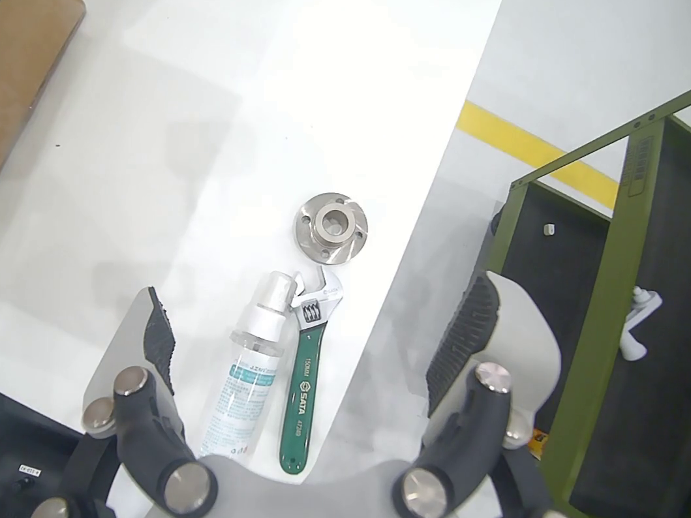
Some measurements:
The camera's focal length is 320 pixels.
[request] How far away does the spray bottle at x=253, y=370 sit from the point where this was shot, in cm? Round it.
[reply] 20 centimetres.
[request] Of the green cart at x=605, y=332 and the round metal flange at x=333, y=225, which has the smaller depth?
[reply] The round metal flange.
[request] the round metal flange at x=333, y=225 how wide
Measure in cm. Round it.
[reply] 6 centimetres.
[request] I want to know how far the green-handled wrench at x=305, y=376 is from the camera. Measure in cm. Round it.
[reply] 23 centimetres.
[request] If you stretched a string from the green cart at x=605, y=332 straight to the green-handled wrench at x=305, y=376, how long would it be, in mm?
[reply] 485 millimetres.
